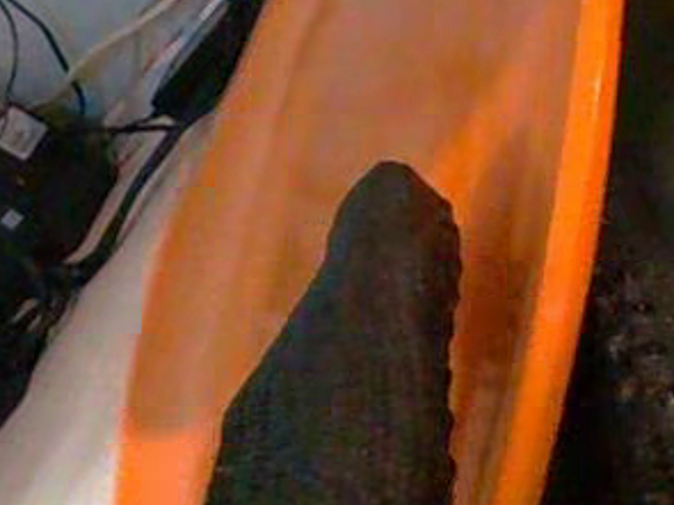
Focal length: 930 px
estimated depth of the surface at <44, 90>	0.777 meters.
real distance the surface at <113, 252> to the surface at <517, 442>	0.580 meters.
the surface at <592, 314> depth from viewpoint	0.069 meters.
